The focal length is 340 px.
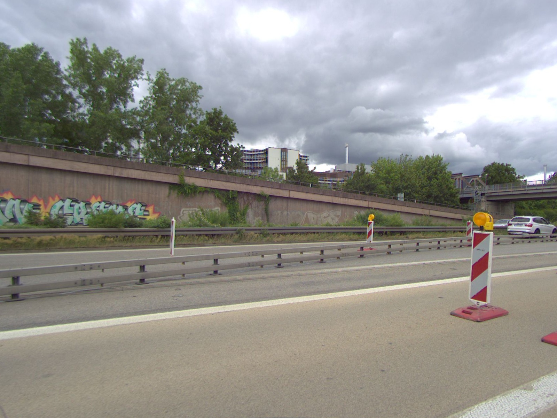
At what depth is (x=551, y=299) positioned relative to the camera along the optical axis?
6.23 metres

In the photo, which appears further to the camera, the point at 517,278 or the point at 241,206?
the point at 241,206

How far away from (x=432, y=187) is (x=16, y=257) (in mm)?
60949

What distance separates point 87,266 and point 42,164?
21.2 m

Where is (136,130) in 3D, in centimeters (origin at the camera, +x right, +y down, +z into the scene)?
(-1683, -893, 4078)

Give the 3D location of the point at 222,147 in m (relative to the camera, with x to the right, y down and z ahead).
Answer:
(-6.97, -7.35, 42.45)

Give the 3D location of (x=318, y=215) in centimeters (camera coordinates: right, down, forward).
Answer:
(398, 65, 3447)

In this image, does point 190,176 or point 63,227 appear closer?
point 63,227

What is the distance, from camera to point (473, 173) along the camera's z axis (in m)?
78.8

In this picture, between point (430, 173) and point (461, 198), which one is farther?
point (461, 198)

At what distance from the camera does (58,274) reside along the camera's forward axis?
786 centimetres

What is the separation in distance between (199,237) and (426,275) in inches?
414

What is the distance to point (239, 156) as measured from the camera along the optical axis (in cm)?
4154

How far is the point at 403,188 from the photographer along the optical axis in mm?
55597

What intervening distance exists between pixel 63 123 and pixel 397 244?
42.9 metres

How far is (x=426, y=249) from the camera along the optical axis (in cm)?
1454

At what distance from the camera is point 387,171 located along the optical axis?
65.1m

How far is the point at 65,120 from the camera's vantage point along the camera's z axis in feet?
127

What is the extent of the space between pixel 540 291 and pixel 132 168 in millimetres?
25290

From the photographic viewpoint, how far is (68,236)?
524 inches

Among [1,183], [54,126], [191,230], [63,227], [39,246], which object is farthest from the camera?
[54,126]

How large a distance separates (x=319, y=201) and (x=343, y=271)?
1017 inches

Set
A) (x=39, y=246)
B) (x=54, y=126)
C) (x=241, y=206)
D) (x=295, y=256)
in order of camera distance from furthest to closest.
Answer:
(x=54, y=126) → (x=241, y=206) → (x=39, y=246) → (x=295, y=256)
